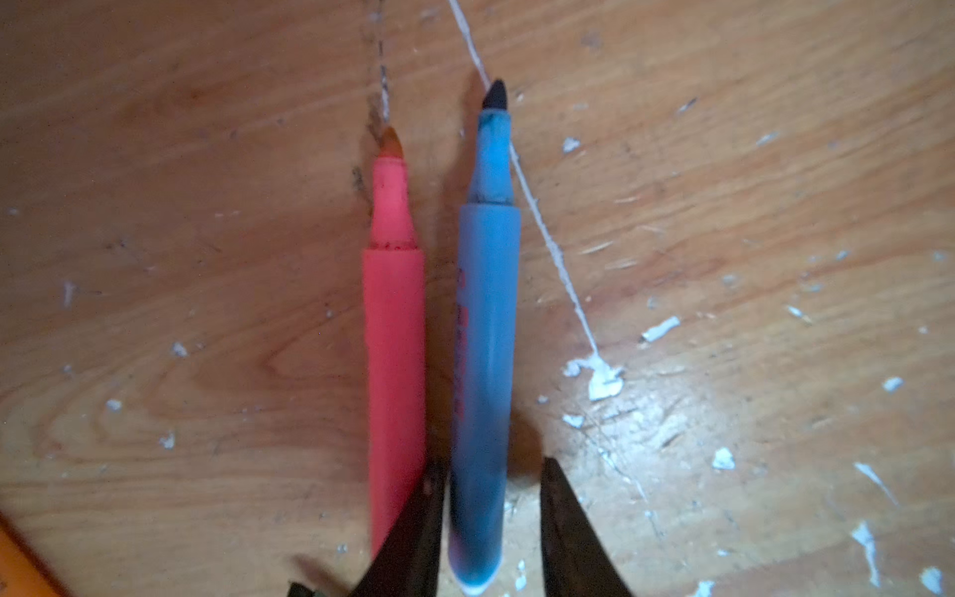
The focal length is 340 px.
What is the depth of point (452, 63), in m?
0.083
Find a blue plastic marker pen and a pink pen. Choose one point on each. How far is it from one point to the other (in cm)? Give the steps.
Blue plastic marker pen: at (485, 335), depth ≈ 7.9 cm
Pink pen: at (395, 351), depth ≈ 8.2 cm
Gap in the image plane ≈ 2.2 cm
Depth gap = 8.2 - 7.9 = 0.3 cm
Straight-line distance = √(gap in the image plane² + depth gap²) = √(2.2² + 0.3²) = 2.2 cm
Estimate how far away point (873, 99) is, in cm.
8.3
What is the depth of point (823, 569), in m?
0.105
